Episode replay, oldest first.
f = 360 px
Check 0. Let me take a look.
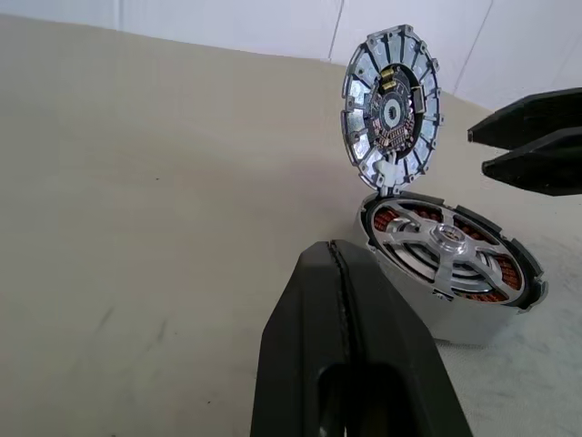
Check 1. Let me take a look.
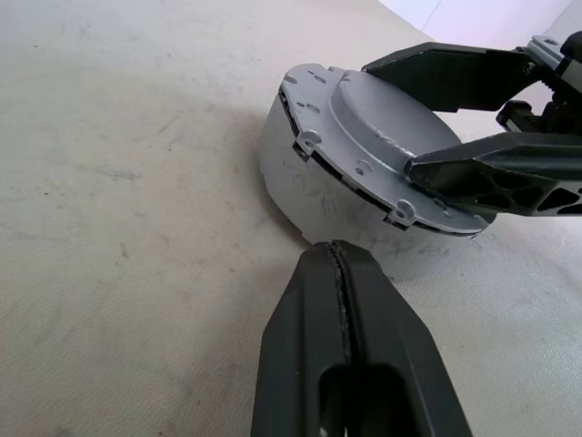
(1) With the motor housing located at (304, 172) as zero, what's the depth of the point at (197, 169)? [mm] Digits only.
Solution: 25
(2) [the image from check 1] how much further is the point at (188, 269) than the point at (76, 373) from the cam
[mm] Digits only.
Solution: 28
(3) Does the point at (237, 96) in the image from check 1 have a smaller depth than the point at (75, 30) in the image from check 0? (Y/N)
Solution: Y
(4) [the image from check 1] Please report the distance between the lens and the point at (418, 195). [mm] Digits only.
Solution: 109
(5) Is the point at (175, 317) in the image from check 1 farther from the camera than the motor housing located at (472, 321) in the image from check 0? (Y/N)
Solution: N
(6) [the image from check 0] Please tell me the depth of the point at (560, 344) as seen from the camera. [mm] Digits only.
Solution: 186
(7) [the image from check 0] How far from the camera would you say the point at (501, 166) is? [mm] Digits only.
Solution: 164
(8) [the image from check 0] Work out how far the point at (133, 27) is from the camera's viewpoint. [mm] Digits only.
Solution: 496
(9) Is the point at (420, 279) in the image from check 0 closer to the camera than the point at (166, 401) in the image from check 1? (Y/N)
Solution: N
